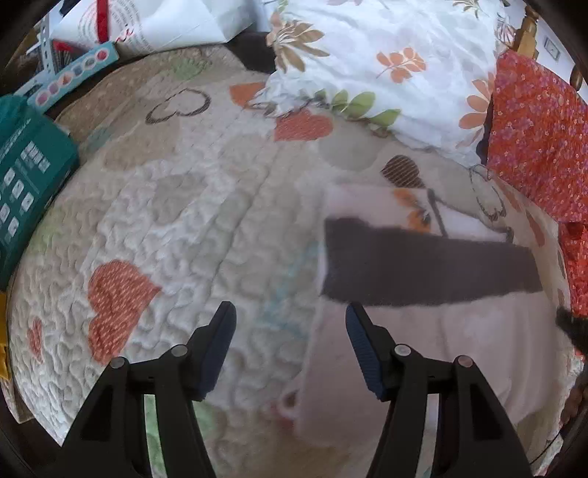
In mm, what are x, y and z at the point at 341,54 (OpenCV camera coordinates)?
(78, -296, 249)

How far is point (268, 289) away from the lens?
7.18 inches

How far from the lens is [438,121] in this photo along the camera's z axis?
26.6 cm

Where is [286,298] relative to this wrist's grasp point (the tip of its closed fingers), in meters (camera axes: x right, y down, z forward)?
(-0.004, 0.007, 0.050)

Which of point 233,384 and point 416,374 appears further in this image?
point 233,384

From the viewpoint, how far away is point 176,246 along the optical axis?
0.589 ft

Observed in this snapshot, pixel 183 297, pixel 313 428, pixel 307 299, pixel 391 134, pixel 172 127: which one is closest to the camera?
pixel 313 428

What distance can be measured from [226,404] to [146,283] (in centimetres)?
11.5

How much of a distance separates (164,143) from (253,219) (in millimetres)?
169

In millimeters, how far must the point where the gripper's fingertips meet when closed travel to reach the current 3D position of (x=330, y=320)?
58

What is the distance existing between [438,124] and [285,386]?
0.407m

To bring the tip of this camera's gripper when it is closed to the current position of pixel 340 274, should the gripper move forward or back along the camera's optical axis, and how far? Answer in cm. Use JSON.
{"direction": "forward", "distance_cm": 6.4}

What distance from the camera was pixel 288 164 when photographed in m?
0.252

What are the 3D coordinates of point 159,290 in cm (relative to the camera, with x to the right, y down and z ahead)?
(-10.6, 3.6, 15.7)

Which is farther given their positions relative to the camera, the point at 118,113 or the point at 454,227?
the point at 118,113

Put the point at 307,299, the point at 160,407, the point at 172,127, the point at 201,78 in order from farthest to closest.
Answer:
the point at 201,78 → the point at 172,127 → the point at 307,299 → the point at 160,407

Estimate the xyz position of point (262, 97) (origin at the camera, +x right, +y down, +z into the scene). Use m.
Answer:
(-0.043, -0.227, 0.291)

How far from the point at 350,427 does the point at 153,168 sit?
321 mm

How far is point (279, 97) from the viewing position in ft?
0.946

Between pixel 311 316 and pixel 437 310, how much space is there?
0.123 metres

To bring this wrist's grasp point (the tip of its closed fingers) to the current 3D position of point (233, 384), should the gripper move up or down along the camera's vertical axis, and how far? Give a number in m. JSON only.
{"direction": "down", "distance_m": 0.065}

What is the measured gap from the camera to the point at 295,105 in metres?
0.296

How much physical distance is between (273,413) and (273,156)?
0.843 ft

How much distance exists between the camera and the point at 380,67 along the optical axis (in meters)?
0.241

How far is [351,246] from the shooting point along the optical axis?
208 mm

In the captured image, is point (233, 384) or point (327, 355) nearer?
point (233, 384)

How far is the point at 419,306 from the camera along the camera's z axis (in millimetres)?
179
